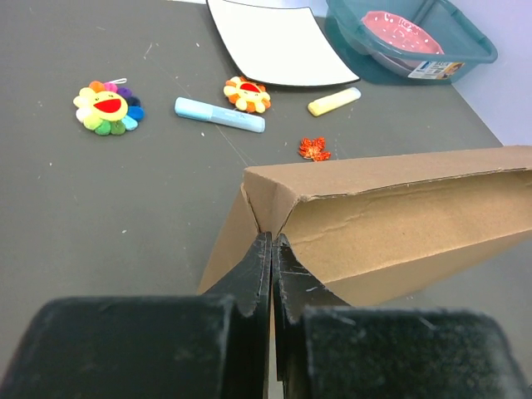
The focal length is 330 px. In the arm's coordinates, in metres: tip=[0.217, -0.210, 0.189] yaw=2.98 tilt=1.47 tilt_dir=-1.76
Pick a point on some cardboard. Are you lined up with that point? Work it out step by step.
Cardboard: pixel (381, 228)
Going straight down, the gripper lands at: (272, 241)
Gap right in the picture ≈ 0.076 m
Gap up in the picture ≈ 0.031 m
Picture right, in the arm's axes = (cos(yaw), sin(yaw)) = (cos(2.98), sin(2.98)) = (-0.987, 0.161)
Picture up, in the arm's axes = (-sin(yaw), cos(yaw)) = (-0.161, -0.987)
Move = gap right * picture right + gap up * picture up = 0.076 * (-0.987, 0.161) + 0.031 * (-0.161, -0.987) = (-0.080, -0.018) m
Target = tip + move = (0.217, -0.210) + (-0.080, -0.018) = (0.137, -0.228) m
Distance to move = sqrt((-0.080)^2 + (-0.018)^2) = 0.082 m
Lined up (within 0.02 m)? 0.082 >= 0.02, so no
